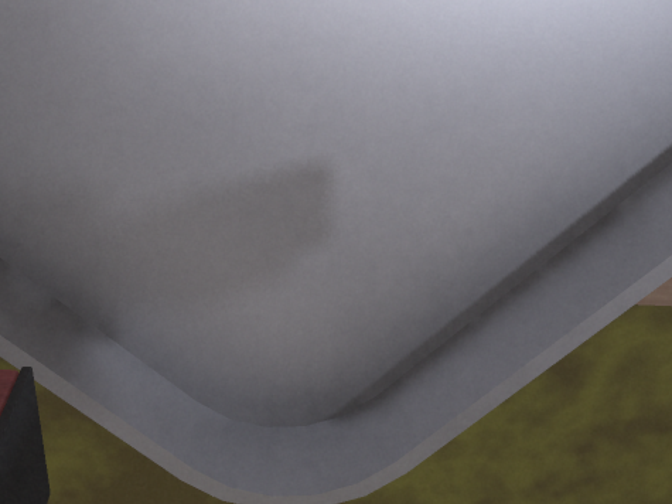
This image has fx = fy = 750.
Tell me whether the tray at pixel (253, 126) is left or right of the end effector. left
depth from camera for the tray
No need to be exact. 20 cm
Gripper needs to go left or right to reach pixel (135, 205)? left
right shift needed to reach pixel (418, 300)? Reply YES or NO. YES
